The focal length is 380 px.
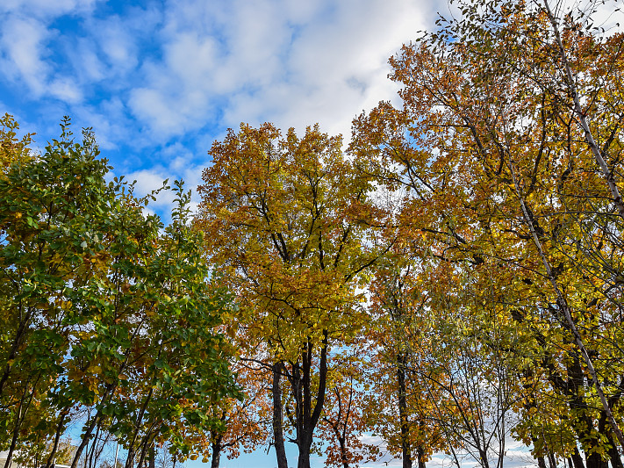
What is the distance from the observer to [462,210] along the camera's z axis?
32.8 ft

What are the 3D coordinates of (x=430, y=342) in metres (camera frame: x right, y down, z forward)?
(2.06, 1.90, 6.76)

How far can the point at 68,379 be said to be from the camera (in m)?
4.95

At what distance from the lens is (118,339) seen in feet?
15.5

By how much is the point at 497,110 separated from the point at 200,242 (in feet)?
18.7

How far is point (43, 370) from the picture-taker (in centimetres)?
534

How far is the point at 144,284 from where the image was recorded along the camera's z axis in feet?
17.4

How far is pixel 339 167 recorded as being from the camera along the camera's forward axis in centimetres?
1273

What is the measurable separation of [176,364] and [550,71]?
287 inches

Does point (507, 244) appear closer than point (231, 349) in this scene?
No

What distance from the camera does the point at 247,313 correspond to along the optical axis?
6819mm

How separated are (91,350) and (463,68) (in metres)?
6.99

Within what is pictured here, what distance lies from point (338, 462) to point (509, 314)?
455 inches

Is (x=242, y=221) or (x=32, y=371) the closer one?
(x=32, y=371)

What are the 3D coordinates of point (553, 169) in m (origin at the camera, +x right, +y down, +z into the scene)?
(5.52, -1.49, 8.96)

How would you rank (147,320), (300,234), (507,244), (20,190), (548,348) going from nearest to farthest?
(20,190) < (147,320) < (548,348) < (507,244) < (300,234)

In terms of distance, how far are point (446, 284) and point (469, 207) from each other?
316 cm

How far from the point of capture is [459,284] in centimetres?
684

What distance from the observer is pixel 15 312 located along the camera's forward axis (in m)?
6.03

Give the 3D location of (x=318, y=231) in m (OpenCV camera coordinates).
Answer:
(0.18, -0.08, 11.87)

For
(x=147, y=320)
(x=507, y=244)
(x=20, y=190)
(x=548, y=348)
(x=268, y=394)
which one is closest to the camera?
(x=20, y=190)

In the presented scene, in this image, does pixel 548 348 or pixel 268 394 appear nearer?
pixel 548 348

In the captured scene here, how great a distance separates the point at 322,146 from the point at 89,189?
864 centimetres
